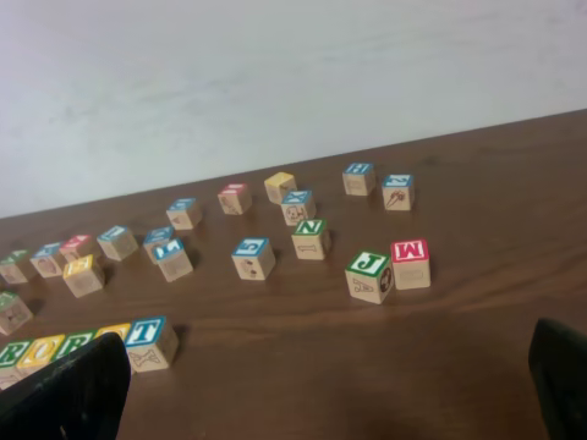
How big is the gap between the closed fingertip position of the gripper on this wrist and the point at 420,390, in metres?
0.196

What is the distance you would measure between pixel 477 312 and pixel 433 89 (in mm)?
362

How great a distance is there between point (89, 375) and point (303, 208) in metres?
0.375

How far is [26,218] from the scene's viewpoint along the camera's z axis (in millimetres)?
703

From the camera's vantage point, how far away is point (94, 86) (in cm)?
59.3

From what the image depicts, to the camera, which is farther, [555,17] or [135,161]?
[135,161]

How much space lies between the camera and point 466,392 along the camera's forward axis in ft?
0.808

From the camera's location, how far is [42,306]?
458 millimetres

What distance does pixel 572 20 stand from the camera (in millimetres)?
484

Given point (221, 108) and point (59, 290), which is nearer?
point (59, 290)

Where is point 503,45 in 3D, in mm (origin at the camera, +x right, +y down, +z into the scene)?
(280, -233, 507)

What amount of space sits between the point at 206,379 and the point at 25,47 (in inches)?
21.47

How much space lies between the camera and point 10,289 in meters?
0.508

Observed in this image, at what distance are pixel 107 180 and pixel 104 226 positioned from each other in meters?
0.116

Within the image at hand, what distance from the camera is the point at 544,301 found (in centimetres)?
28.8

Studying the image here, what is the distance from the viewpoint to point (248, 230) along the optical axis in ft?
1.592

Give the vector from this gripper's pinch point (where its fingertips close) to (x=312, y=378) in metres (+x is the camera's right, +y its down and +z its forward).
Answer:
(0.008, 0.080, 0.192)

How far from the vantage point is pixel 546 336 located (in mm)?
85

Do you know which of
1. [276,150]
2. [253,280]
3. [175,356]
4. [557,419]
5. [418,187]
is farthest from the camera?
[276,150]

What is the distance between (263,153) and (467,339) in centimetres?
42.9

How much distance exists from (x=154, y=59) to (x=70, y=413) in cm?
57.4

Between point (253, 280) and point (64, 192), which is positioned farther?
point (64, 192)

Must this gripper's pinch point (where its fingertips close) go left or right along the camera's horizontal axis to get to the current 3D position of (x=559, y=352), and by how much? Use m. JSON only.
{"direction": "right", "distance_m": 0.051}

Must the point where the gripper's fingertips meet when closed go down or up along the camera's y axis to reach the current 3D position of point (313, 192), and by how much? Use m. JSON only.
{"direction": "up", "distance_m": 0.071}

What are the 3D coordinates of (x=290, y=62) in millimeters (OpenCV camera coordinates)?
(-3, -217, 548)

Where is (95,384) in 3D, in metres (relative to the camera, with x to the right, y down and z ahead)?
(-0.040, 0.034, 0.084)

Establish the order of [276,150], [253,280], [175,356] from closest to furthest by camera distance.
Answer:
1. [175,356]
2. [253,280]
3. [276,150]
